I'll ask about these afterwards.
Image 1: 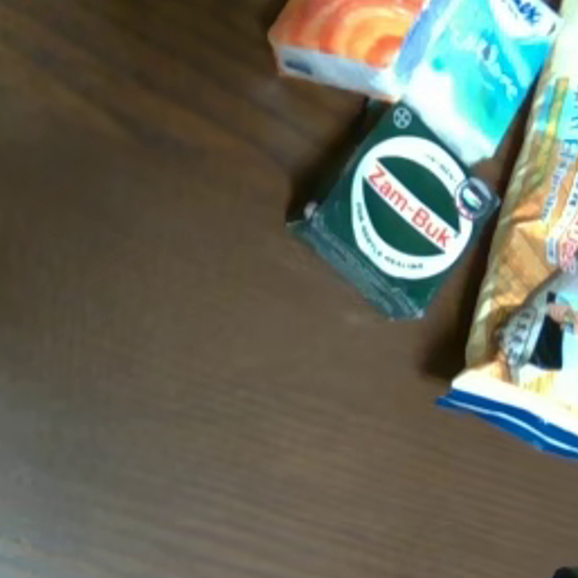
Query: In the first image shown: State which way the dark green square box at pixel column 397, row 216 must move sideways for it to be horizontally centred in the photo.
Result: left
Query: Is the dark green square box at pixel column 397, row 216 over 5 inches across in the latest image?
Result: no
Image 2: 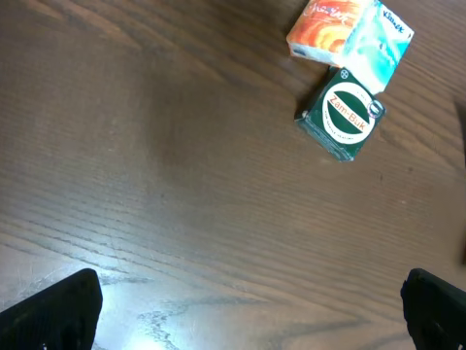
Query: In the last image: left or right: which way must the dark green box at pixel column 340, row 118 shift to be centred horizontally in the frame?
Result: left
